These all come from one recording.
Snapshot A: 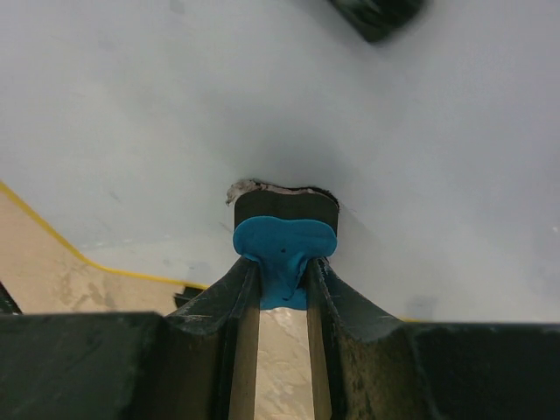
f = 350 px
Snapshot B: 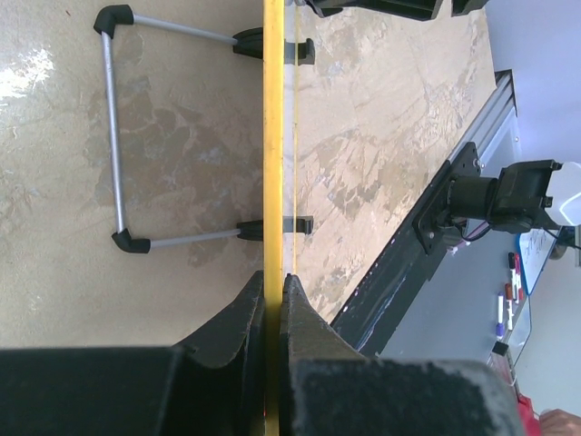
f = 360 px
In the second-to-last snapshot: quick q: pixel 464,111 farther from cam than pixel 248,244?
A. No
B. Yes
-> A
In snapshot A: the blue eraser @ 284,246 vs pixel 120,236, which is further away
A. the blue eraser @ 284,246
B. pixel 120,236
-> B
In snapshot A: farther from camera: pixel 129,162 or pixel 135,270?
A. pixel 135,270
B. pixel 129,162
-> A
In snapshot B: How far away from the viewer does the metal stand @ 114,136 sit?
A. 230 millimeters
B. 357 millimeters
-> A
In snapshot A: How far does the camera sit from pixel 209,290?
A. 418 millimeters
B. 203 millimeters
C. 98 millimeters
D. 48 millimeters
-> C
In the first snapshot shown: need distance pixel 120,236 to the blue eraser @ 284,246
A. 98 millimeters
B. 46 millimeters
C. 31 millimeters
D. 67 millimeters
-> A
